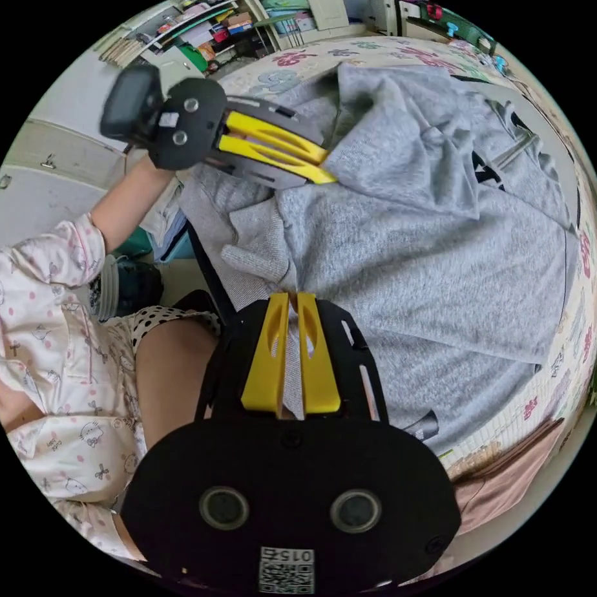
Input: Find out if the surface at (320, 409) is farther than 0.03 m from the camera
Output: Yes
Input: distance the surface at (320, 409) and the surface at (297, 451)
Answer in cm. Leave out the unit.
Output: 1.9
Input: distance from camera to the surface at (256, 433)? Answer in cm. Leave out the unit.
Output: 4.5
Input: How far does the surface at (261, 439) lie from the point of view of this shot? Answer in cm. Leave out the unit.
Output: 4.4
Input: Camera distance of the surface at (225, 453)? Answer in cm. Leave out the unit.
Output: 3.9
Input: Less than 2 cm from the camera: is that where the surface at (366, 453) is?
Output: No
